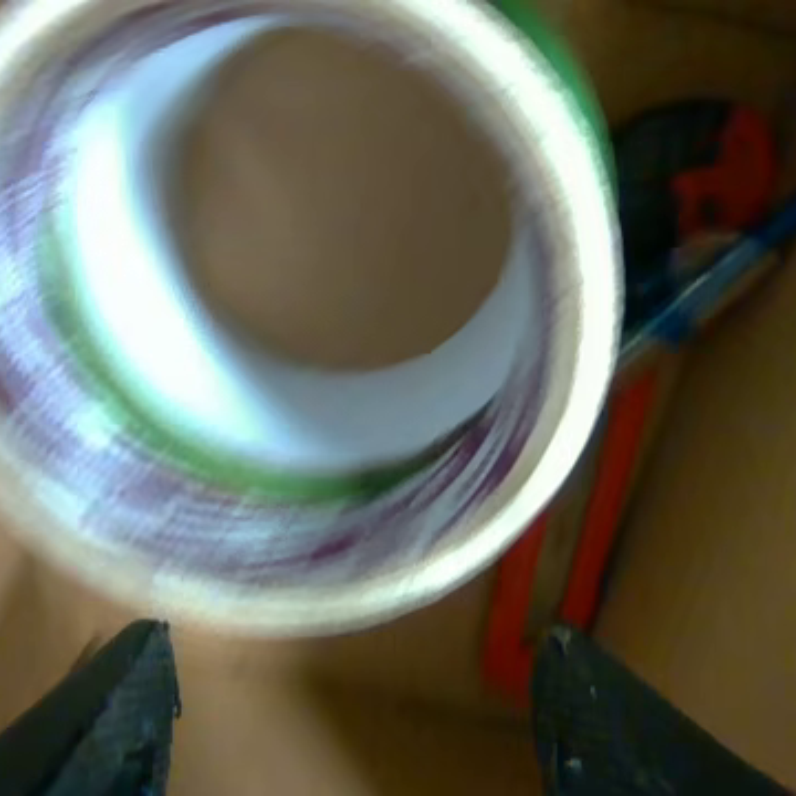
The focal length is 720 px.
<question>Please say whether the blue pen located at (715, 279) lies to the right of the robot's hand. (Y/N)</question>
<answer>Y.</answer>
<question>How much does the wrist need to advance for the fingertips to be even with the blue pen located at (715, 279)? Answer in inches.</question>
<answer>2.8in.</answer>
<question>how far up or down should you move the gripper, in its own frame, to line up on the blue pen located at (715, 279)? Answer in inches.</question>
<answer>1.2in up.</answer>
